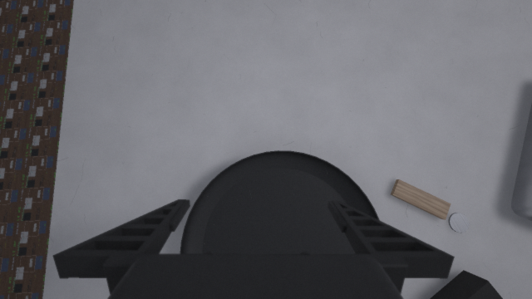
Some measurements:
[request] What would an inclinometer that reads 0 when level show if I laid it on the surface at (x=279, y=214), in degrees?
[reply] 0
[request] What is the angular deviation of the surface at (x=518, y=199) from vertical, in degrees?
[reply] 0
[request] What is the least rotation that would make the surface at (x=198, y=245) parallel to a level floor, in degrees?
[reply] 24
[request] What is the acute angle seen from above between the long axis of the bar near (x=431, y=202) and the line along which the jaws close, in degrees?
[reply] 26
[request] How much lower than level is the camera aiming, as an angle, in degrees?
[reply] 80
